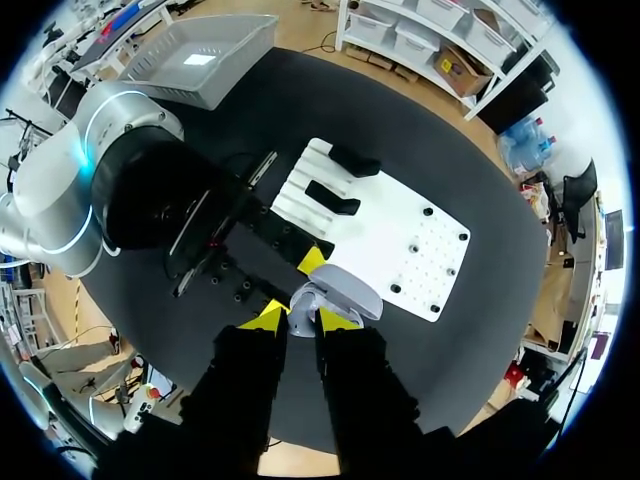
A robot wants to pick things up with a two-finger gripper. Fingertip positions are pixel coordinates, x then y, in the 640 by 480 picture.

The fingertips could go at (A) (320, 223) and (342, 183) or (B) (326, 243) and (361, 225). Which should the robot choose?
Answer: A

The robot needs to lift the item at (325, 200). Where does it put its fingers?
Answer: [[322, 216], [337, 188]]

